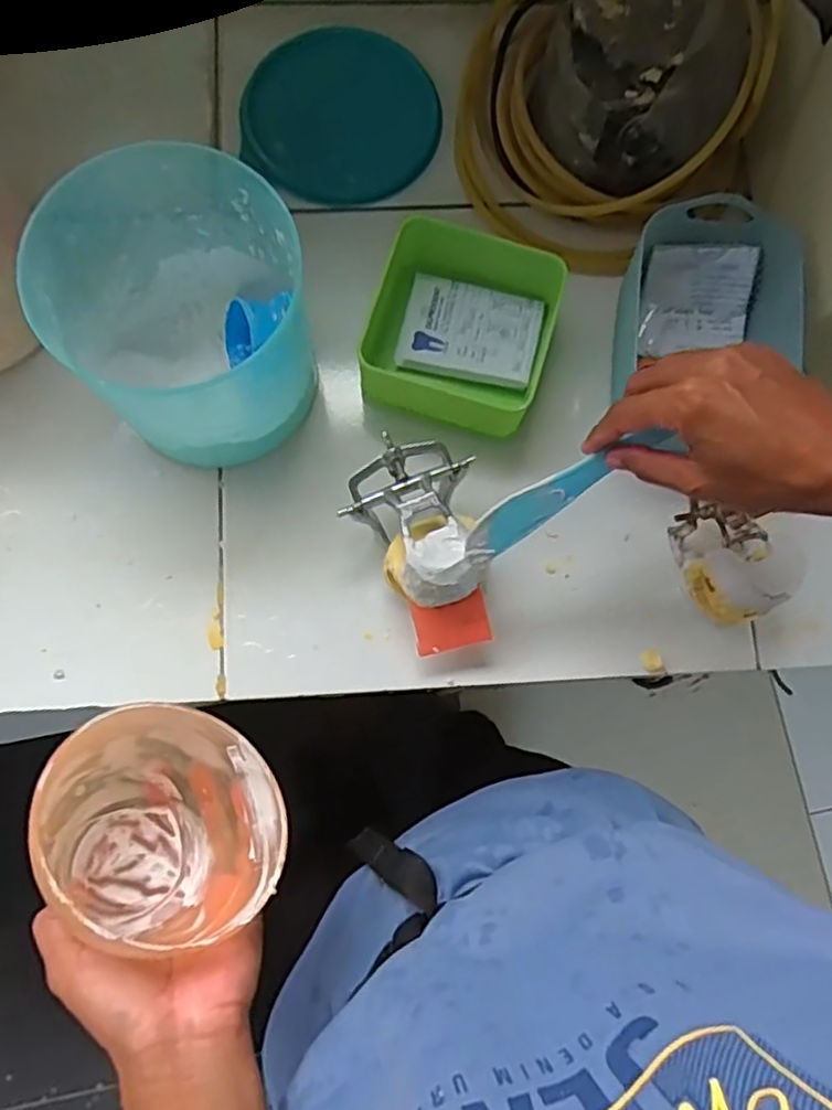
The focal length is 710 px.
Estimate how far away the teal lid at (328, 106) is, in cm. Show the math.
Edge pixels: (239, 117), (442, 117)
Actual span ≈ 17.3 cm
Span in the image = 442 - 239 = 203 px
Distance = focal length × actual span / span in the image = 710 × 17.3 / 203 = 60.5 cm
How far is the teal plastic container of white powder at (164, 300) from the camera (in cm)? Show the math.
Edge pixels: (179, 141), (179, 462)
Actual span ≈ 22.2 cm
Span in the image = 462 - 141 = 321 px
Distance = focal length × actual span / span in the image = 710 × 22.2 / 321 = 49.1 cm
